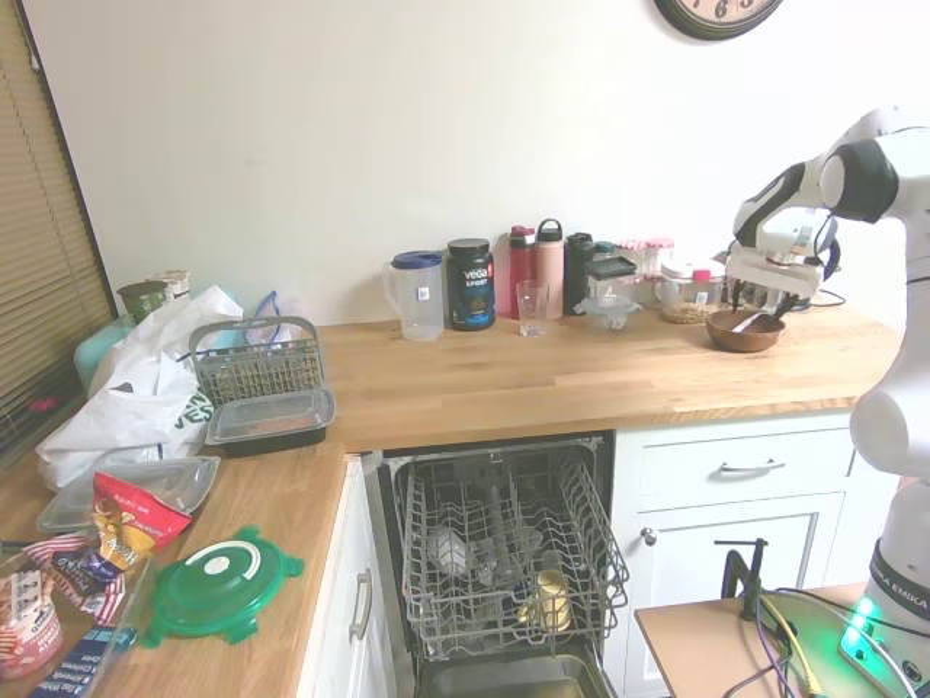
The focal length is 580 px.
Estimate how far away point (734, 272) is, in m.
1.30
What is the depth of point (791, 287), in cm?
126.6
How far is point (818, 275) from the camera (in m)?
1.22
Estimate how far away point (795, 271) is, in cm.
124.6
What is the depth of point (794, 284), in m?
1.26
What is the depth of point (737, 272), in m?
1.30
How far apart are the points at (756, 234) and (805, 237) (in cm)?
8.5
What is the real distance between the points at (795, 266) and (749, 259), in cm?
9.1
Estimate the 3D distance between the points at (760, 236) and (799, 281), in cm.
22.4
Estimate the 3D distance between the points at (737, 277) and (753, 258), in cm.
5.6
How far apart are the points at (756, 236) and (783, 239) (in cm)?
4.9
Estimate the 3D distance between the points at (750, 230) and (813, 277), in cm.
24.8
